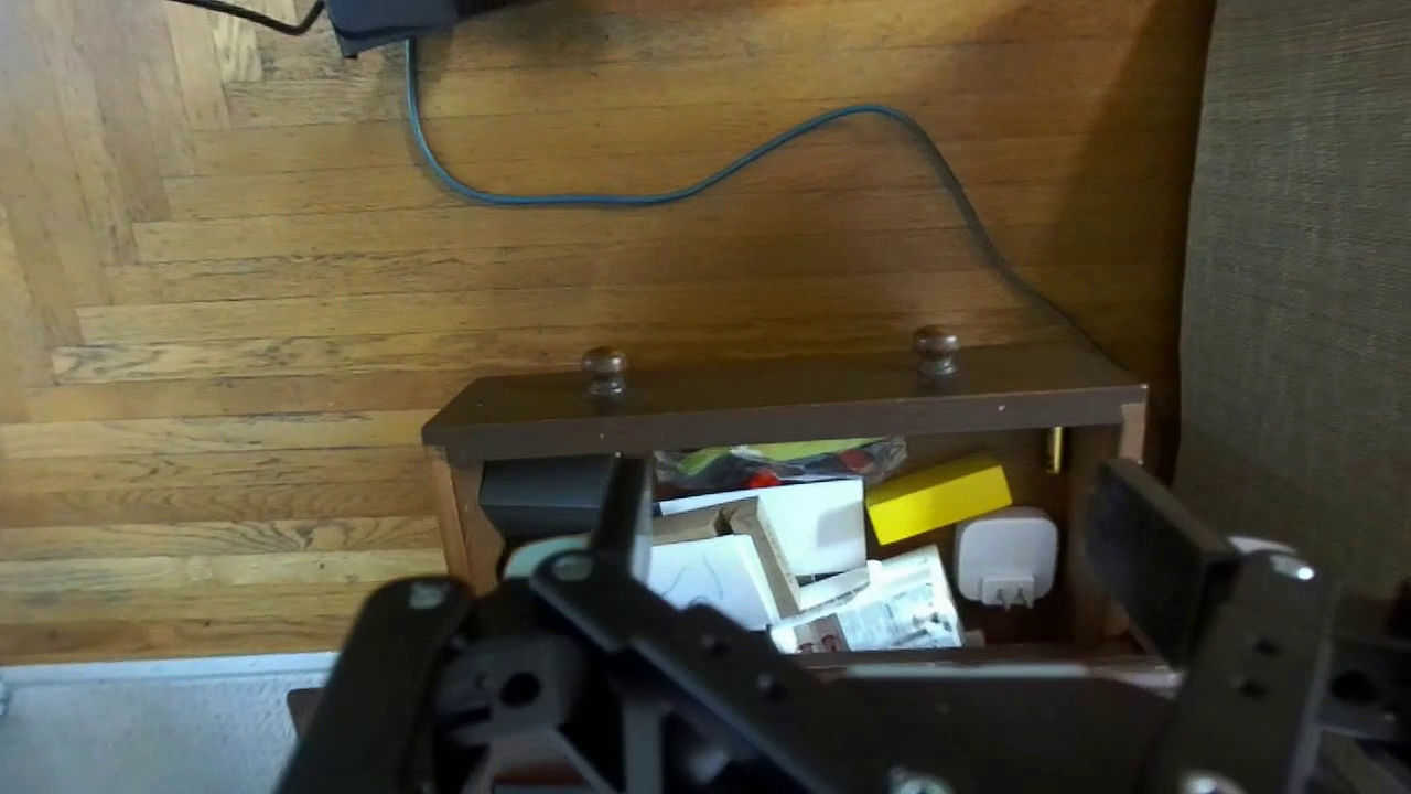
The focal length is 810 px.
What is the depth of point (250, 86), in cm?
97.2
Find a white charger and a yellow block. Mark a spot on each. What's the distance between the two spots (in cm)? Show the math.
White charger: at (1006, 551), depth ≈ 49.3 cm
Yellow block: at (937, 499), depth ≈ 47.7 cm
Gap across the image ≈ 5.8 cm
Depth gap = 49.3 - 47.7 = 1.6 cm
Distance = sqrt(gap across the image^2 + depth gap^2) = sqrt(5.8^2 + 1.6^2) = 6.0 cm
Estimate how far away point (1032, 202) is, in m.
0.979
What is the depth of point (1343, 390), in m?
0.714
